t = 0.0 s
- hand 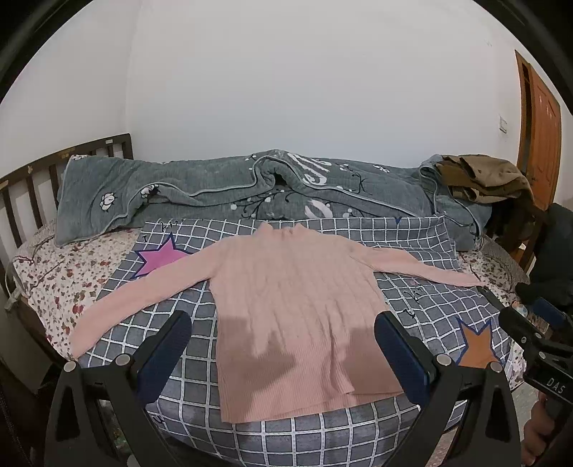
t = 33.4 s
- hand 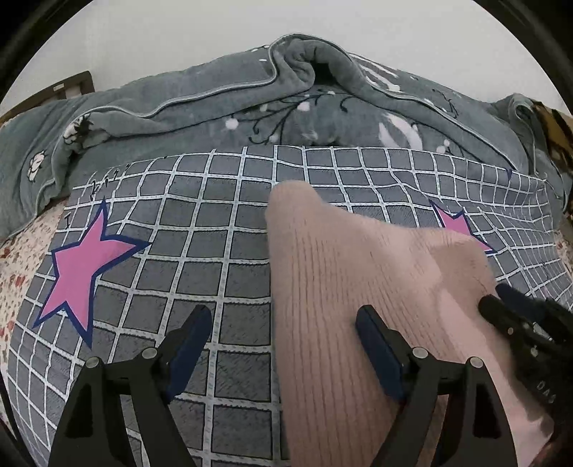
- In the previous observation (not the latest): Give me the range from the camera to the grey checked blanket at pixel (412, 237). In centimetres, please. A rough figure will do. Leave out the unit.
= 65
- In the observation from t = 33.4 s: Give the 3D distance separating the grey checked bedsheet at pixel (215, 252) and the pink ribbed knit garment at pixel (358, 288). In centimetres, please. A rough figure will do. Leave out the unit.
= 13
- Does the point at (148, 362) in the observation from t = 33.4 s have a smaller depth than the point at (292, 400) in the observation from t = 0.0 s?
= yes
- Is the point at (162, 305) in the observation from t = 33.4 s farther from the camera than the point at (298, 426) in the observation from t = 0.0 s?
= no
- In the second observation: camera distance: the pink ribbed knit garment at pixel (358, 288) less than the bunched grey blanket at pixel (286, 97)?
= yes
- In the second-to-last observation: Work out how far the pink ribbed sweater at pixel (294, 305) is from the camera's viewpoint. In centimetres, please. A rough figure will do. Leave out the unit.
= 40
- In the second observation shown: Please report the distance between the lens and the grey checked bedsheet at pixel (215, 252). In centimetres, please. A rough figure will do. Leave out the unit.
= 20
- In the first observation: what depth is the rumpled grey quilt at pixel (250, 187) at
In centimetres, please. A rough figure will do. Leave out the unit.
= 68
